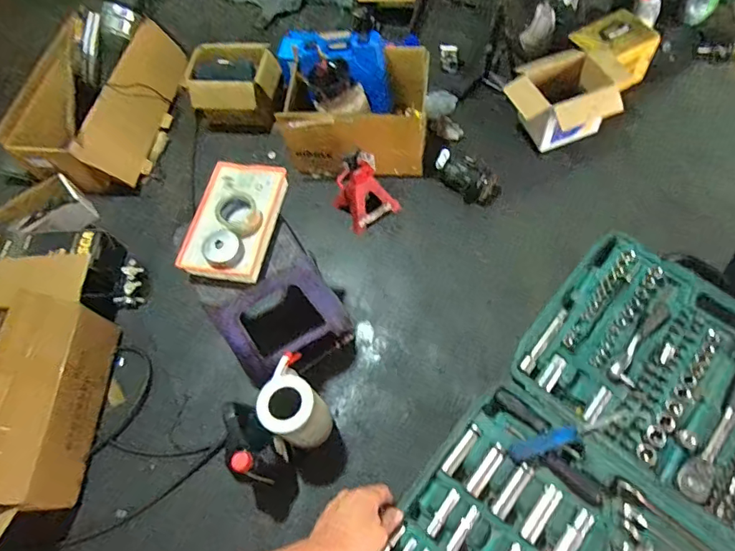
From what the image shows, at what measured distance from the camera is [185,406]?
160.1 centimetres

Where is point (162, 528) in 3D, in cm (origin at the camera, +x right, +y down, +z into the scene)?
(-58.7, 73.0, 146.3)

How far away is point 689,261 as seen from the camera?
0.85 meters

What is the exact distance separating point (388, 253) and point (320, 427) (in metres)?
0.66

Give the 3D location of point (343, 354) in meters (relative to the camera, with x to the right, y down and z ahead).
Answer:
(-0.076, 0.260, 1.602)

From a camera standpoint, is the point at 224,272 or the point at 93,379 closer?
the point at 224,272

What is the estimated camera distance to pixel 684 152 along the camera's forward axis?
6.716 feet

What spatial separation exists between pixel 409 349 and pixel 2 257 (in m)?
1.37

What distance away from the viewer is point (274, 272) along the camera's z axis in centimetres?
122.2

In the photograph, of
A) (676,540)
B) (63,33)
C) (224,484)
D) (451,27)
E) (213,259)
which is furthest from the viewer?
(451,27)

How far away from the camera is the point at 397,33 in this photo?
7.656ft

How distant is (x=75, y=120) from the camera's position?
6.177 feet

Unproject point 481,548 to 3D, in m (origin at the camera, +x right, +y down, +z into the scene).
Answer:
(0.153, 0.365, 0.638)

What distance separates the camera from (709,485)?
2.053 ft

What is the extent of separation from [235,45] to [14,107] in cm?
82.6

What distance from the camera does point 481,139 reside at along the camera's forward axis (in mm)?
2017

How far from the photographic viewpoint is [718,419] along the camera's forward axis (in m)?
0.66

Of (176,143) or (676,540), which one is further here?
(176,143)

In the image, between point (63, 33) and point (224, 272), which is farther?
point (63, 33)

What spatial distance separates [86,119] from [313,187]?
0.85 meters

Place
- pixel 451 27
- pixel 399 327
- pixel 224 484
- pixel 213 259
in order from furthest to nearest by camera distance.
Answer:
pixel 451 27, pixel 399 327, pixel 224 484, pixel 213 259

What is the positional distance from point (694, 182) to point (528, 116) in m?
0.92

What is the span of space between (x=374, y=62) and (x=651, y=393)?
4.800 ft
